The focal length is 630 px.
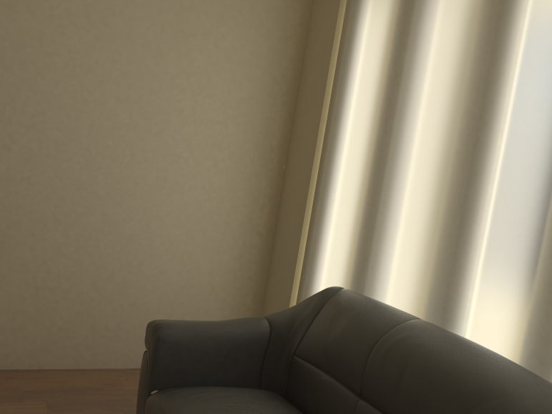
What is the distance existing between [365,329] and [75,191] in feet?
6.14

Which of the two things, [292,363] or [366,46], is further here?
[366,46]

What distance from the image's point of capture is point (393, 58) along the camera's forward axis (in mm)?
3064

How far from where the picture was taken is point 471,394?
1936 millimetres

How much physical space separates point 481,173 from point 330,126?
120 cm

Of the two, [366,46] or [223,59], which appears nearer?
[366,46]

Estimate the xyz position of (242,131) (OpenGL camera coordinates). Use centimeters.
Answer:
(-20, 46, -385)

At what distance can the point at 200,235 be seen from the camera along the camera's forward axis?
12.6 feet

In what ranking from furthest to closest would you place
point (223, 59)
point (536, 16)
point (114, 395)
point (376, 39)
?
point (223, 59) > point (114, 395) > point (376, 39) > point (536, 16)

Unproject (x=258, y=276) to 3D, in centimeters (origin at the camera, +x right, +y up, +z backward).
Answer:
(-11, -44, -407)

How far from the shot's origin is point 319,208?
11.7ft

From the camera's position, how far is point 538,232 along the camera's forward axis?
222cm

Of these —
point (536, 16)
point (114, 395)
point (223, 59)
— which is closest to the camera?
point (536, 16)

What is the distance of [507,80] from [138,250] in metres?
2.25

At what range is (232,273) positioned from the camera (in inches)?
157

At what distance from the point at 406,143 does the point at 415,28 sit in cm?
54

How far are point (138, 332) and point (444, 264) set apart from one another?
1973 mm

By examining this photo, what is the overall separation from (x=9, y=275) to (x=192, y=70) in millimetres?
1537

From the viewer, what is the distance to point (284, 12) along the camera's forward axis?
12.6 feet

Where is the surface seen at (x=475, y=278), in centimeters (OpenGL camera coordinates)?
(77, -27, -247)

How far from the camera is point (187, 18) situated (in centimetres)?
359

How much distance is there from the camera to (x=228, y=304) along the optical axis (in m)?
4.01

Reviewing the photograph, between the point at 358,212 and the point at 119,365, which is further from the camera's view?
the point at 119,365
